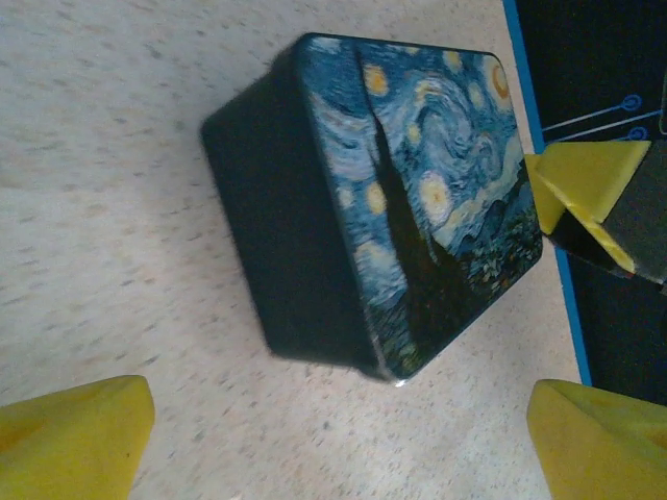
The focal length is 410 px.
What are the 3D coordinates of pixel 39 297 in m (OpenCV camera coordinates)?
(-0.100, 0.016, 0.137)

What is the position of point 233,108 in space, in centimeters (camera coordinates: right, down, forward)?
(-3.9, -5.5, 15.9)

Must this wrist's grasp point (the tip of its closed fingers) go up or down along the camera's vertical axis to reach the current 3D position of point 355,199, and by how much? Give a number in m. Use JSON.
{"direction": "up", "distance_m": 0.052}

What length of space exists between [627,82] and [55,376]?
0.592 m

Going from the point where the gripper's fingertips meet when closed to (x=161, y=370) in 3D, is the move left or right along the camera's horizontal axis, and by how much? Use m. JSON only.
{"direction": "left", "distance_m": 0.070}

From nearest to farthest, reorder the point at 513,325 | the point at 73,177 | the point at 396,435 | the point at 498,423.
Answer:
the point at 73,177 < the point at 396,435 < the point at 498,423 < the point at 513,325

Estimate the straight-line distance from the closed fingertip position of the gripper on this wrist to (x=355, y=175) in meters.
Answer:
0.078

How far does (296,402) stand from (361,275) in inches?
3.92

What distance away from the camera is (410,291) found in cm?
15.6

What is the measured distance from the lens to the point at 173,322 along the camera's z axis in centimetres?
16.7

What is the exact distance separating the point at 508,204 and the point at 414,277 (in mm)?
102

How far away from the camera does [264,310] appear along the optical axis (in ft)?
0.605

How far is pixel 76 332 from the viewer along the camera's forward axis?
0.470 feet

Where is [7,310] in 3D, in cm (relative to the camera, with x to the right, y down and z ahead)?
(-10.6, 2.0, 13.1)

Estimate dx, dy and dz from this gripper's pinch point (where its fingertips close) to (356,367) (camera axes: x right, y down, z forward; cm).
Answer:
(0.7, 0.9, 5.4)

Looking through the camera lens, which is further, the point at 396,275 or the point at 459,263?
the point at 459,263

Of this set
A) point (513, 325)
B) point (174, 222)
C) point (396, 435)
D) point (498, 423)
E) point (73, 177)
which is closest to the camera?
point (73, 177)

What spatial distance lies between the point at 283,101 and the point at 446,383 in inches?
9.42

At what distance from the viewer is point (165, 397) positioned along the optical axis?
6.35 inches

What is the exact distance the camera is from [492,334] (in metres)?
0.352

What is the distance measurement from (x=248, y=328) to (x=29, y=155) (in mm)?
109

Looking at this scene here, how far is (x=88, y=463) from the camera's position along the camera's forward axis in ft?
0.235

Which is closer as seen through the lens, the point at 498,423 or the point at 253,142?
the point at 253,142

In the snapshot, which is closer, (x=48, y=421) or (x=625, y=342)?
(x=48, y=421)

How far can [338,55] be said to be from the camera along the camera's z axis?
142mm

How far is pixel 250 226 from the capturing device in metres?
0.173

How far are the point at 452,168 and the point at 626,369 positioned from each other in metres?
0.496
